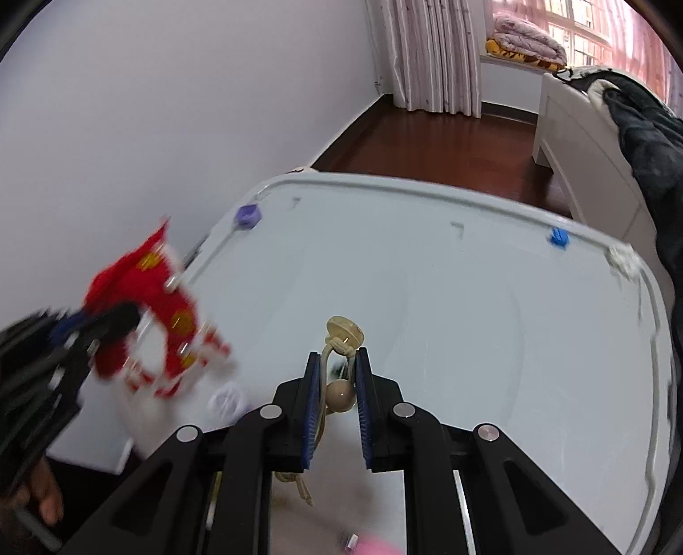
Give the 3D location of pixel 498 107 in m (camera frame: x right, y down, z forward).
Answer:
(1.042, -1.149, 1.339)

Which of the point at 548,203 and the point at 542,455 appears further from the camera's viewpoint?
the point at 548,203

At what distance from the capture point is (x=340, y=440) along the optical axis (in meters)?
0.177

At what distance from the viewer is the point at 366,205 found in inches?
13.57

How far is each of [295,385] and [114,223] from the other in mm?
551

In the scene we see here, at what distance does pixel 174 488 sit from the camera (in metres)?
0.039

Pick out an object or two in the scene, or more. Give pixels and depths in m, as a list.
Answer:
- wooden bead (341, 395): 0.102 m

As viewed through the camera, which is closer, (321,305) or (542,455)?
(542,455)

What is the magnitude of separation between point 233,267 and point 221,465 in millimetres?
284

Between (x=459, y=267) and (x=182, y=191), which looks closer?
(x=459, y=267)

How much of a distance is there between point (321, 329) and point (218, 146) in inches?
23.97

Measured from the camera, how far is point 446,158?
112.3 cm

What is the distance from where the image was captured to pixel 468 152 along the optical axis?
1.135 meters

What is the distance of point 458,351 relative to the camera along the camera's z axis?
0.673 feet

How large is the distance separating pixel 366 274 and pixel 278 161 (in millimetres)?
730

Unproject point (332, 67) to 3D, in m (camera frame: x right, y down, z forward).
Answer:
(-0.036, -0.961, 0.978)

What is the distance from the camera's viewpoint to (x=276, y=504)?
14.7 centimetres

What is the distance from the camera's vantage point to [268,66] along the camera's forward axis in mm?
654
